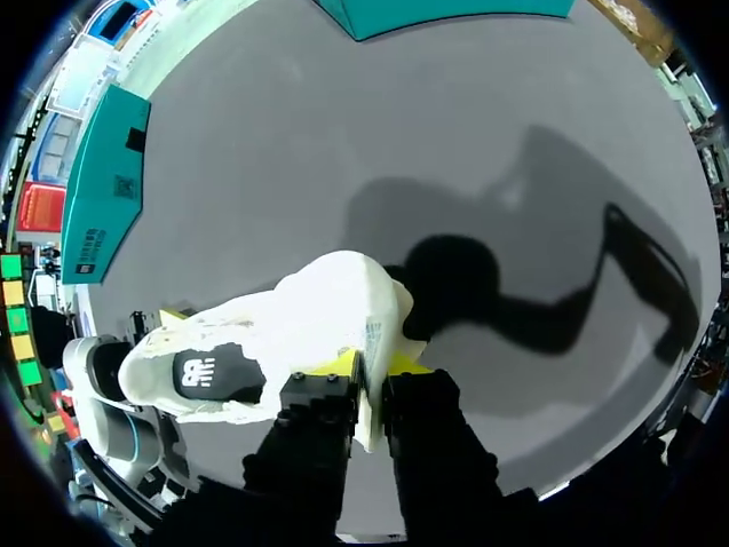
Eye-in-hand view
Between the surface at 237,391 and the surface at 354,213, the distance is 0.189 m.
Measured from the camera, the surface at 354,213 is 0.186 m away.
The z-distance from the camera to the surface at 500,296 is 0.163 m.
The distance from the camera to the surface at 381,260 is 0.183 m.
